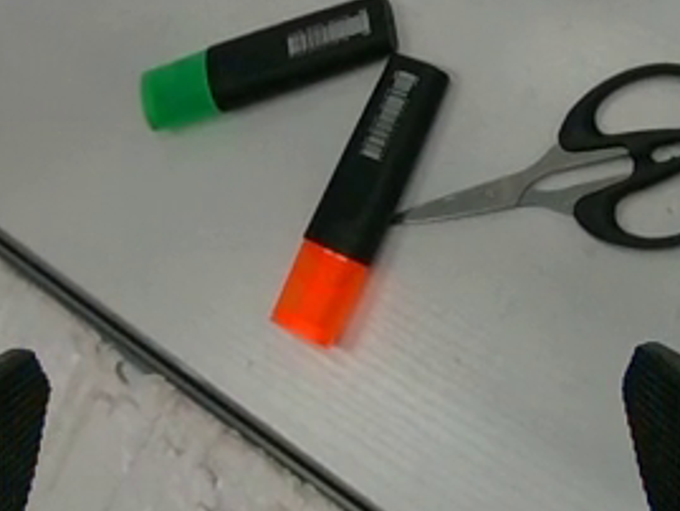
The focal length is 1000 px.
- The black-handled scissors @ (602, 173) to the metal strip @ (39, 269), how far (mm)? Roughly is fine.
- 237 mm
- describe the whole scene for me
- Two black-bodied highlighters, one with a green cap and one with an orange cap, lie on a pale surface next to a pair of scissors with black handles. A dark strip runs diagonally along the surface's edge at the lower left, with a mottled whitish area beyond it. Dark gripper fingertips show at the left and right edges.
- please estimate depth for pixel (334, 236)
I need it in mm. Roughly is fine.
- 344 mm
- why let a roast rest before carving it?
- Resting lets the juices settle back through the meat so fewer run out when you cut it.
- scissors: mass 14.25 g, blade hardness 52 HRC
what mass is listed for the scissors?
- 14.25 g
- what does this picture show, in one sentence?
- A wrist or gripper camera view of two capped highlighters and a pair of scissors on a light-coloured surface.
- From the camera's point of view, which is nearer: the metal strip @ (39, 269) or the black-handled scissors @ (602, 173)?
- the black-handled scissors
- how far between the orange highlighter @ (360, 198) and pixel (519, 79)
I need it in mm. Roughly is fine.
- 68 mm
